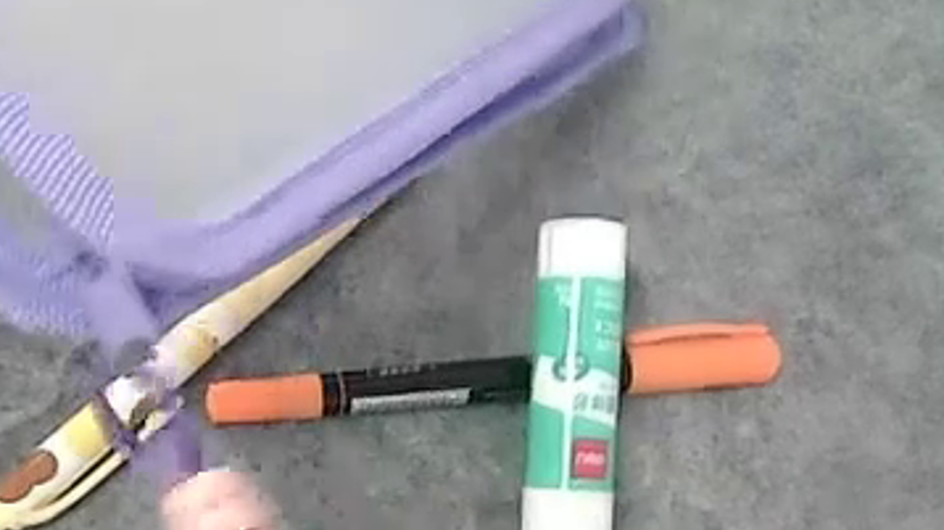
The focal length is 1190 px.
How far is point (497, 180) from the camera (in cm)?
31.6
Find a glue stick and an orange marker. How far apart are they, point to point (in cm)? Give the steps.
Glue stick: pixel (568, 439), depth ≈ 26.5 cm
Orange marker: pixel (708, 354), depth ≈ 29.1 cm
Gap across the image ≈ 4.4 cm
Depth gap = 29.1 - 26.5 = 2.6 cm
Total distance = sqrt(gap across the image^2 + depth gap^2) = sqrt(4.4^2 + 2.6^2) = 5.1 cm
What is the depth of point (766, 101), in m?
0.34
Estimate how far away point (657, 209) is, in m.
0.32
